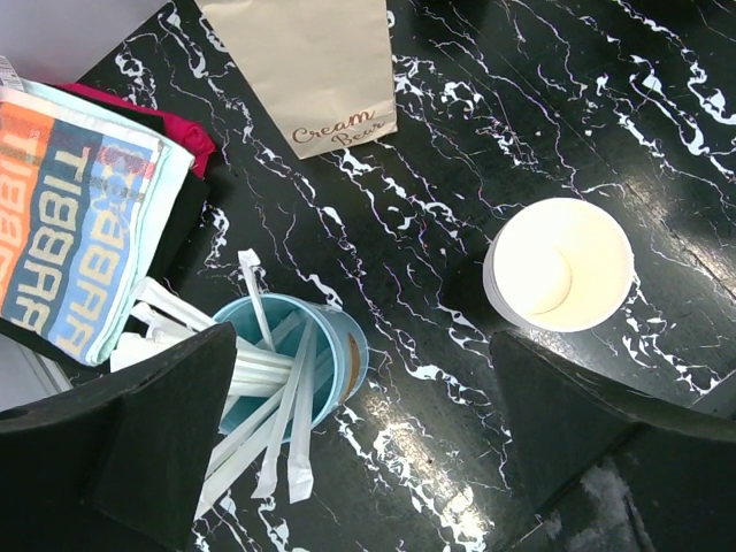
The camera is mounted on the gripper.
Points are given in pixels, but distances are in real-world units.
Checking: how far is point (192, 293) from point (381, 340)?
Around 21 centimetres, point to point.
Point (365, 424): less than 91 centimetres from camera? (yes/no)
Yes
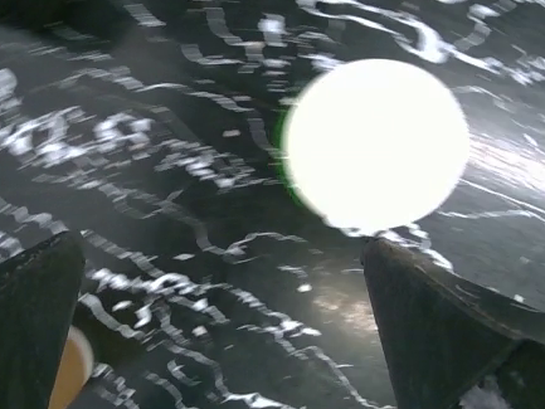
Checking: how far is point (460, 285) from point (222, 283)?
Around 29 centimetres, point to point.
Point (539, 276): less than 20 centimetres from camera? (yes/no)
No
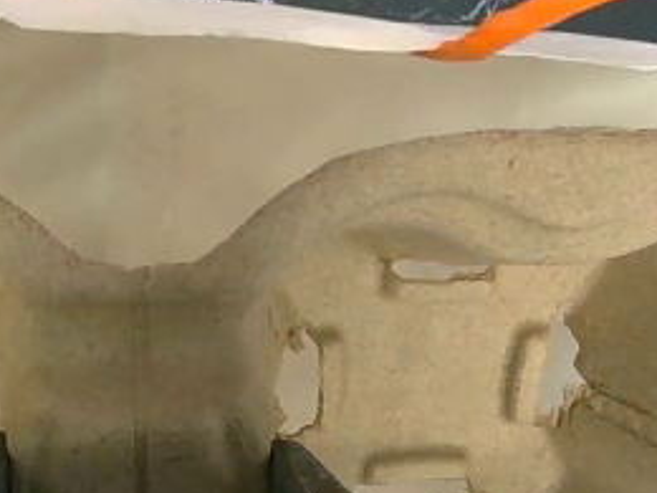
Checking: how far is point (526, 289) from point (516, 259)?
Around 4 centimetres, point to point.
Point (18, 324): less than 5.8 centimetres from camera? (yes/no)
No
